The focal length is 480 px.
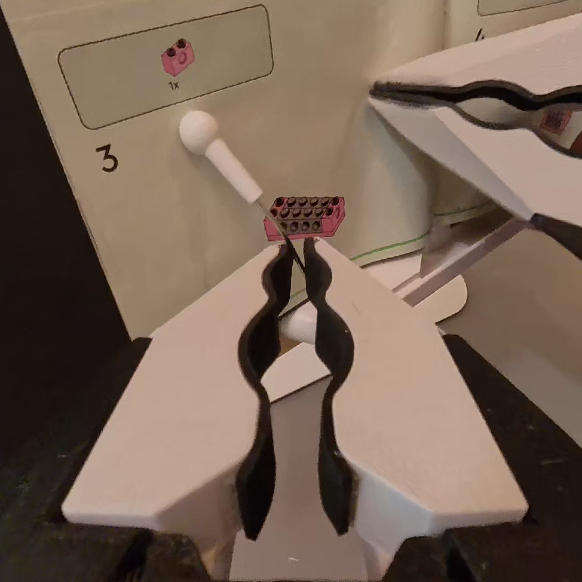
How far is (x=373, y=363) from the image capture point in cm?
8.9

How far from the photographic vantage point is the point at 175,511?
0.065m

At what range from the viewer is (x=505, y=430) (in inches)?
2.96

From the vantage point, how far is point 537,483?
67 millimetres

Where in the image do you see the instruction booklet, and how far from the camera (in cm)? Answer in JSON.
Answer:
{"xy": [339, 67], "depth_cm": 14.1}

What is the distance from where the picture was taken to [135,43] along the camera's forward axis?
108 mm

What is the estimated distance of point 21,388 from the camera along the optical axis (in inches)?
4.91

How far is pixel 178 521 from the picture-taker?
65mm

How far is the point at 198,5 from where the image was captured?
0.367 ft

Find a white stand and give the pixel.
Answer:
[438,293]
